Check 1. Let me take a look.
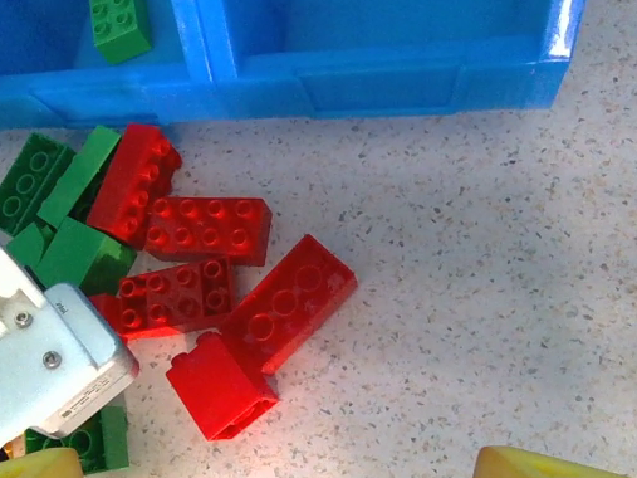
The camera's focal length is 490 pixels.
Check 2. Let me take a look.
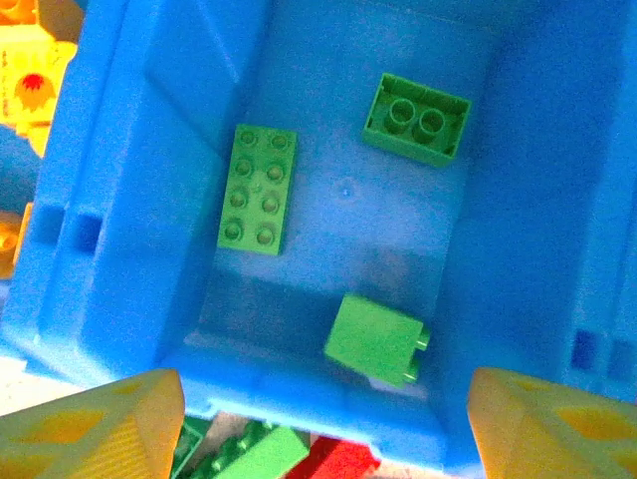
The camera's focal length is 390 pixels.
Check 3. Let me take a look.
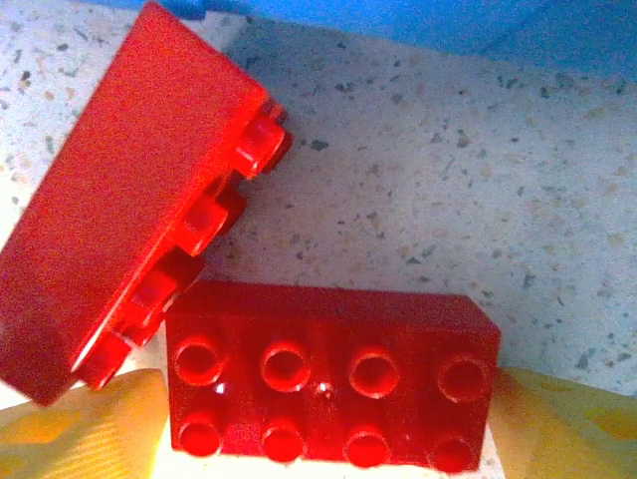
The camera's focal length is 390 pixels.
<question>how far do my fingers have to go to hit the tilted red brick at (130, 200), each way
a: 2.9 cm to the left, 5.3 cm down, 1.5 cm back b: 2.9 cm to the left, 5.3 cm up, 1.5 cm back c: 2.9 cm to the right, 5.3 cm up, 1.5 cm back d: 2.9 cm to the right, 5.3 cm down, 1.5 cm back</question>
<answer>b</answer>
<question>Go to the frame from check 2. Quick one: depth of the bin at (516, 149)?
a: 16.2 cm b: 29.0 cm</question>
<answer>a</answer>
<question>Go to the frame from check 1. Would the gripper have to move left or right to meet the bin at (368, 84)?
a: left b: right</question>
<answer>b</answer>
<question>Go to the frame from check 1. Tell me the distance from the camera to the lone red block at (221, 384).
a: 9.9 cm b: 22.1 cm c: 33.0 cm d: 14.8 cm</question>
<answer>b</answer>
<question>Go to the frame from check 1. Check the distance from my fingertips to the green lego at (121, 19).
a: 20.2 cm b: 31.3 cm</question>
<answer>b</answer>
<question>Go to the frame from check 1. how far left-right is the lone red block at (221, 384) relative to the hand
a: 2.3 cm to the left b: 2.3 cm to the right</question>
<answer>a</answer>
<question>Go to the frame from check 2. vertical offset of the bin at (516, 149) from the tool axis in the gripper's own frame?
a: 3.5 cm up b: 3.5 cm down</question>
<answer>a</answer>
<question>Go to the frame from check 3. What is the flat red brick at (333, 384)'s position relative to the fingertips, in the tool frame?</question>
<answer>0.1 cm to the right, 1.6 cm up, 1.4 cm back</answer>
